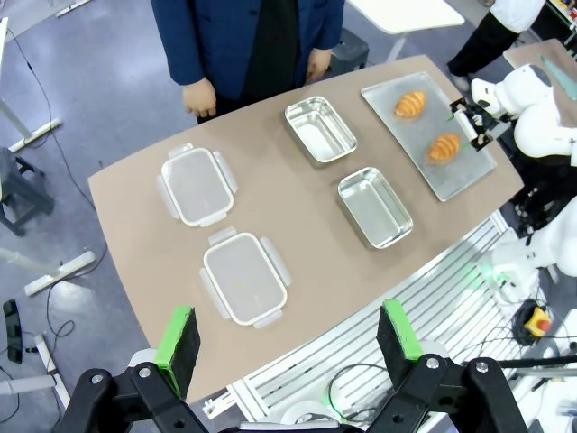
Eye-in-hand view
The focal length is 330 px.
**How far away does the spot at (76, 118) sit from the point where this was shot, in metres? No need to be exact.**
1.78 m

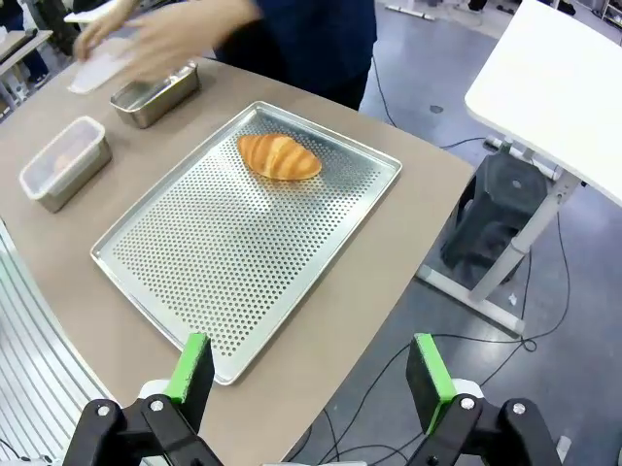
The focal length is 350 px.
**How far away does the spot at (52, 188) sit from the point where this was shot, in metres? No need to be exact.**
0.49 m

